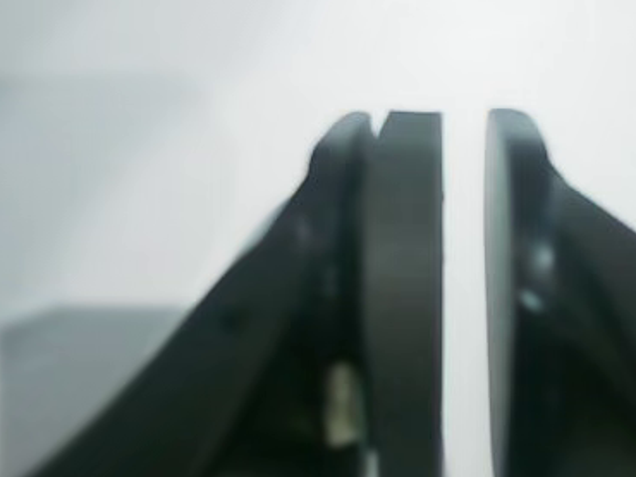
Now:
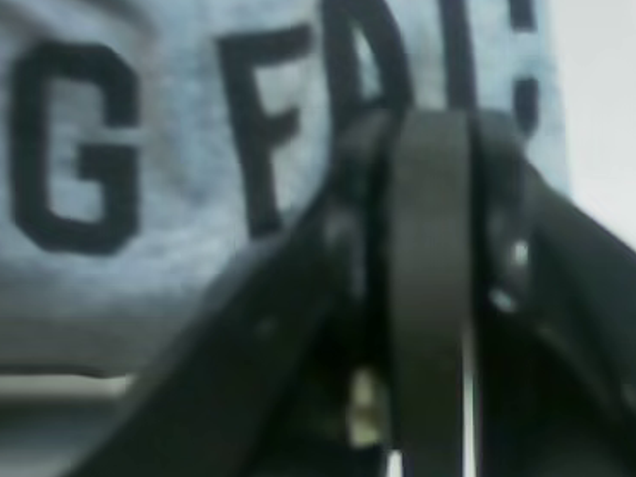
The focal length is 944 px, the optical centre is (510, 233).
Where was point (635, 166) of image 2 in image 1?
out of view
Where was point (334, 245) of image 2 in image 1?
on the gripper
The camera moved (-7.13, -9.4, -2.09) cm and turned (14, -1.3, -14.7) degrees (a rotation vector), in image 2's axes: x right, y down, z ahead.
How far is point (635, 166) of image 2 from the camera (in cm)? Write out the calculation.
Same point in image 1: out of view, so can't triangulate
Depth ≈ 18.1 cm
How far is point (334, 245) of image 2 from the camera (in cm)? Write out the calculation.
Same point in image 1: it moves with the camera, so can't triangulate
Depth ≈ 9.2 cm
